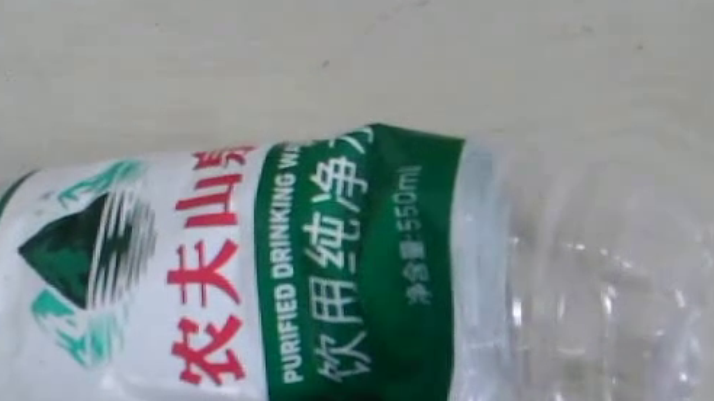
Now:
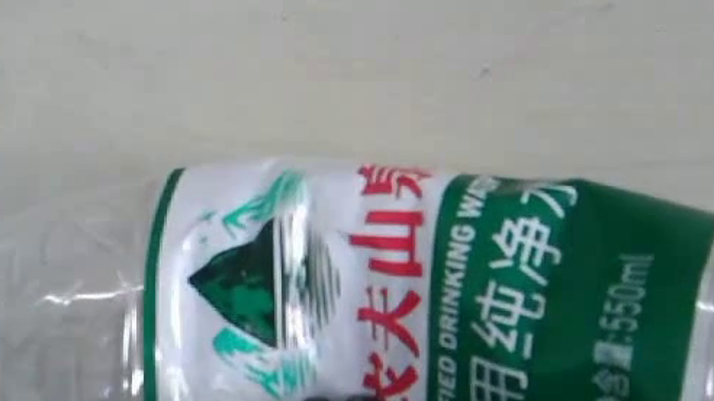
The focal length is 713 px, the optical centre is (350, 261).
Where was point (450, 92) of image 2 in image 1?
[286, 59]
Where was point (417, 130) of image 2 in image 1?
[260, 92]
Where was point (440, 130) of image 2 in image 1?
[279, 91]
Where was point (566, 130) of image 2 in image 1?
[379, 86]
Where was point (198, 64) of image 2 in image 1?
[79, 47]
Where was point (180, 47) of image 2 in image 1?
[64, 33]
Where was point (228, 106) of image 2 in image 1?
[106, 81]
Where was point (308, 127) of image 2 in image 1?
[172, 95]
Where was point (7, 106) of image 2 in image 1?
out of view
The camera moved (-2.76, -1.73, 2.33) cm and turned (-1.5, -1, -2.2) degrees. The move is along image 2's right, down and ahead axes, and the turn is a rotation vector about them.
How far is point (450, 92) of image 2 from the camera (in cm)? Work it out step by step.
Same point in image 1: (286, 59)
Lens distortion: small
Without the rotation = (286, 59) rotated by (1.5, 1, 2.2) degrees = (306, 37)
Shift in x = 306 − 450 = -144 px
Pixels from centre = 306 − 350 = -44 px
Depth = (focal length × move right − pixels from centre × move ahead) ÷ shift = (713 × (-2.76) − (-44) × 2.33) ÷ (-144) = (-1967.88 − (-102.52)) ÷ (-144) = -1865.36 ÷ (-144) = 13.0 cm
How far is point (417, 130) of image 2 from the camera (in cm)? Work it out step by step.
Same point in image 1: (260, 92)
Lens distortion: small
Without the rotation = (260, 92) rotated by (1.5, 1, 2.2) degrees = (279, 69)
Shift in x = 279 − 417 = -138 px
Pixels from centre = 279 − 350 = -71 px
Depth = (focal length × move right − pixels from centre × move ahead) ÷ shift = (713 × (-2.76) − (-71) × 2.33) ÷ (-138) = (-1967.88 − (-165.43)) ÷ (-138) = -1802.45 ÷ (-138) = 13.1 cm
